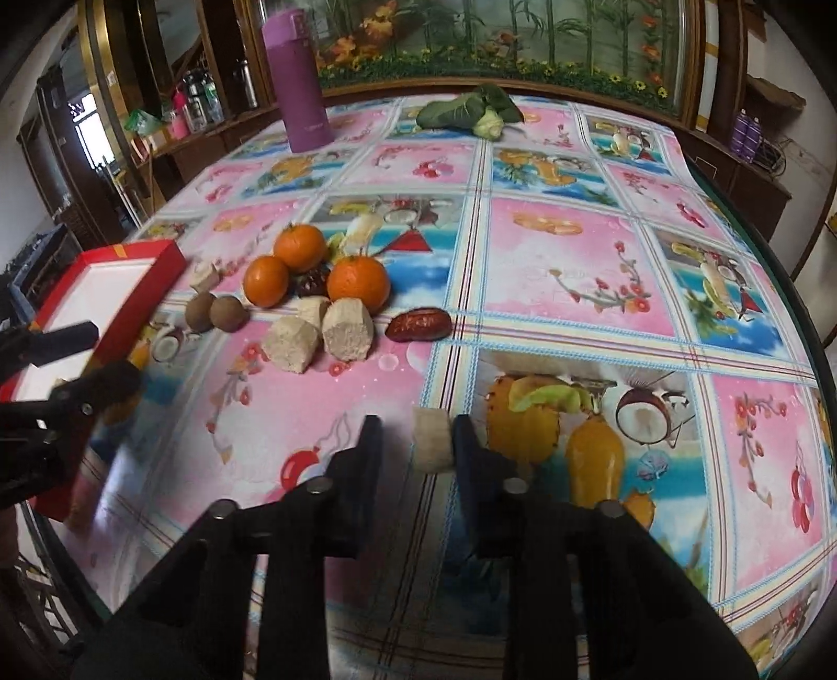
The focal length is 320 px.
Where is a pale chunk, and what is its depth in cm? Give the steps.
Location: (347, 324)
Edge pixels: (348, 298), (348, 361)
Apparent span = 361 - 298 = 63 px
Actual span ≈ 3.1 cm
Depth = focal length · actual span / apparent span = 320 · 3.1 / 63 = 15.7 cm
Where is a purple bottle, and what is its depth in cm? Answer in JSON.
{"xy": [309, 131], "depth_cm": 36.0}
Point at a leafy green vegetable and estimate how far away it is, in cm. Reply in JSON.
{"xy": [460, 114], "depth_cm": 34.0}
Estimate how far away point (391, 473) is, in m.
0.123
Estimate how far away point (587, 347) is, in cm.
15.1
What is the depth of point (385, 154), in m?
0.332
